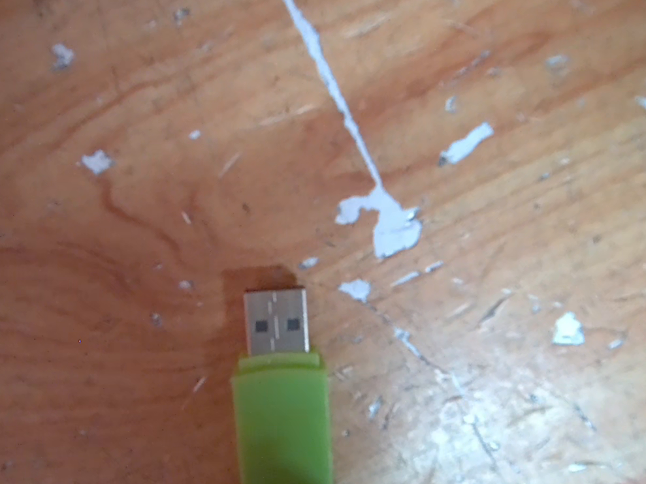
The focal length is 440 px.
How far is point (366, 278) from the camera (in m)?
0.086
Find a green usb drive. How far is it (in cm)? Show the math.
Location: (281, 372)
Edges: (236, 431), (330, 423)
Size in pixels = √((330 - 236)² + (431 - 423)²) = 94 px
Real size ≈ 1.8 cm
Depth = focal length × real size / size in pixels = 440 × 1.8 / 94 = 8.4 cm
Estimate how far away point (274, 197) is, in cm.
8.2
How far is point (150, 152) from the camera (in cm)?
8.0
